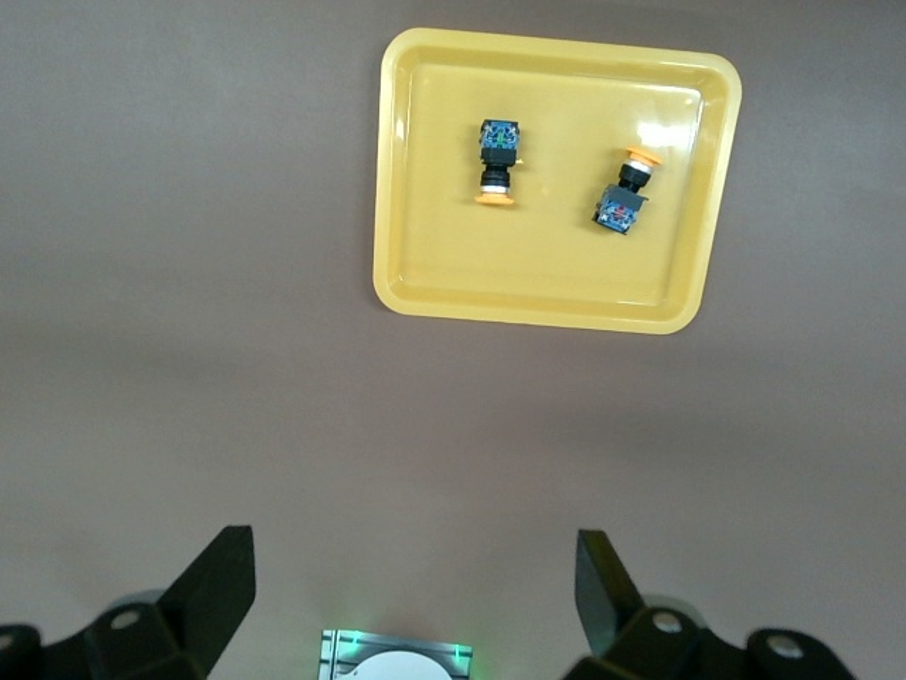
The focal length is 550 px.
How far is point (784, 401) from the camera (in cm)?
61.1
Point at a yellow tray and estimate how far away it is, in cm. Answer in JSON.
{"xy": [532, 261], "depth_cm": 57.3}
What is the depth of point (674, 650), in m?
0.097
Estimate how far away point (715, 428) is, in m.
0.620
